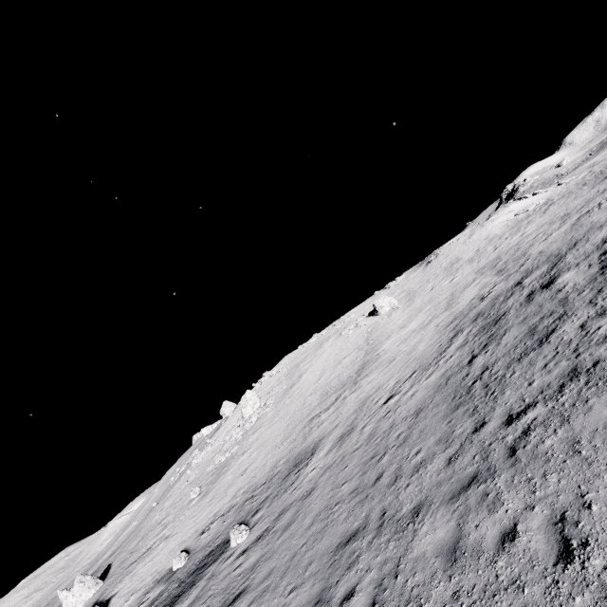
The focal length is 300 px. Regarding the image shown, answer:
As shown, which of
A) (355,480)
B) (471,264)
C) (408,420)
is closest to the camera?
(355,480)

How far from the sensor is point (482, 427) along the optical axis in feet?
30.1

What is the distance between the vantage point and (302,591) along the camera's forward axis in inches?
341

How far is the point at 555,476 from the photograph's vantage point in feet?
19.7

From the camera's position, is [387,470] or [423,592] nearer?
[423,592]

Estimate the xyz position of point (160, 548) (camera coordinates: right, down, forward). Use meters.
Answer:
(-12.00, 20.61, 25.52)

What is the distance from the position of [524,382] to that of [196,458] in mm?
47403

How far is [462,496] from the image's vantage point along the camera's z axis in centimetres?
734

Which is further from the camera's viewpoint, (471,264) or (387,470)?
(471,264)

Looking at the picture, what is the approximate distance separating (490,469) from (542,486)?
4.75 feet

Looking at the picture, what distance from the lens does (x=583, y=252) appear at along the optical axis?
15.7m

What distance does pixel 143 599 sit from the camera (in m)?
18.5

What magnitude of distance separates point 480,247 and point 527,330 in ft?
104

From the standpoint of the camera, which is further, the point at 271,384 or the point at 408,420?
the point at 271,384

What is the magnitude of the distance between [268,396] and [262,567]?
108 feet

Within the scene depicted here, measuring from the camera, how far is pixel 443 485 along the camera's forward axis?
8188mm

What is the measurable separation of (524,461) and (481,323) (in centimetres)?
1225

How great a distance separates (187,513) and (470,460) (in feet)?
98.8

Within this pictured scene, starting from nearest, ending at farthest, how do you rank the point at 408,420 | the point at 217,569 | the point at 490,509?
the point at 490,509
the point at 408,420
the point at 217,569

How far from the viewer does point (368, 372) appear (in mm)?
27000

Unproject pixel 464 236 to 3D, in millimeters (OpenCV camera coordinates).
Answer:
(25293, -10520, 47750)

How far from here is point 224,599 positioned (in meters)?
11.6

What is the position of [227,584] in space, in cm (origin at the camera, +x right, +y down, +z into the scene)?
(-315, 1162, 1254)
